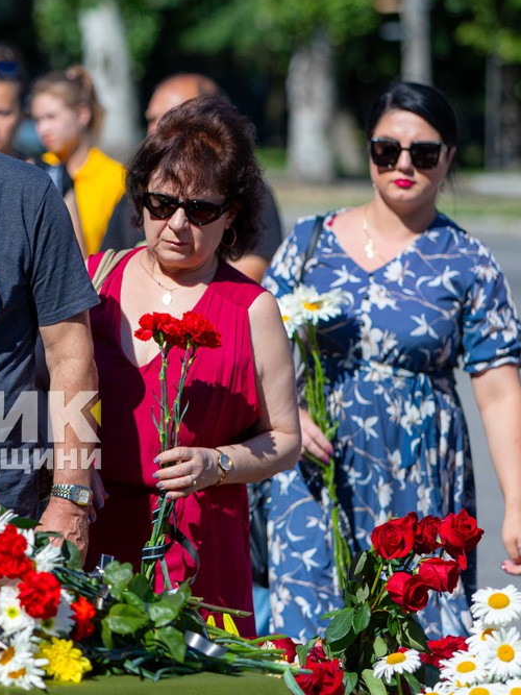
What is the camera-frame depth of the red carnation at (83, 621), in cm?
509.8
